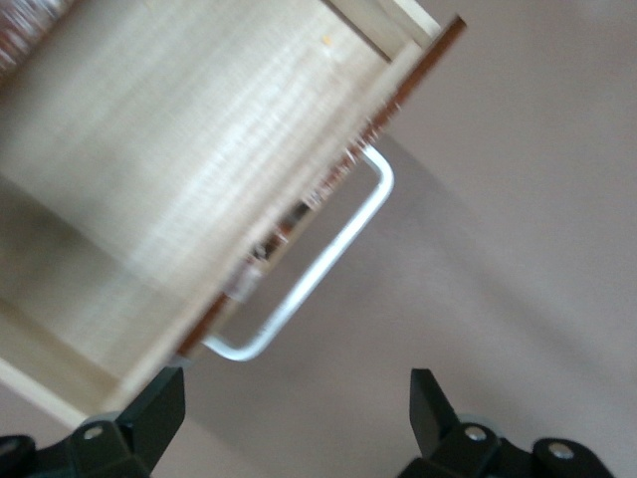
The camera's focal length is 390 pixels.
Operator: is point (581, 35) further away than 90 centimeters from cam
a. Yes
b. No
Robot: b
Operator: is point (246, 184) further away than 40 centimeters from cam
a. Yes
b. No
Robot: b
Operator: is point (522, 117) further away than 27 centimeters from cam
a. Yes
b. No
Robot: a
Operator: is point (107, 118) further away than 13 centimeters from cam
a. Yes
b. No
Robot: a
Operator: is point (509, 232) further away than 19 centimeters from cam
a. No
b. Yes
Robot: b
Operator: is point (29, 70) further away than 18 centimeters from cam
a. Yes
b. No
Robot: a
